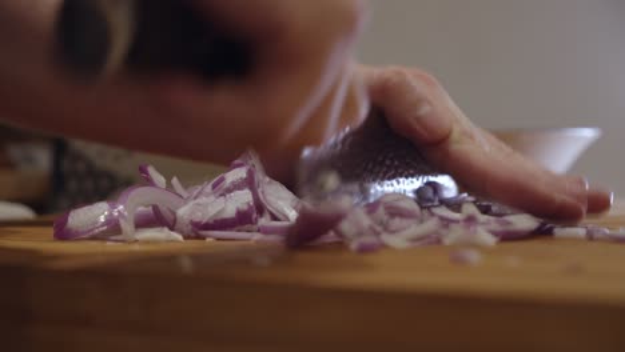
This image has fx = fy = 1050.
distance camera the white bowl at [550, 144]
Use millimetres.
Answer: 658
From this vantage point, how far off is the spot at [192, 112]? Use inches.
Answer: 10.6
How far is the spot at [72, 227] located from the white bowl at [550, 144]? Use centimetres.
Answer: 36.5
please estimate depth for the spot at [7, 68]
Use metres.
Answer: 0.302
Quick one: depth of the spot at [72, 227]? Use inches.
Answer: 15.0
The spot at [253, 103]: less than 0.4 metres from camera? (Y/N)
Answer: Y
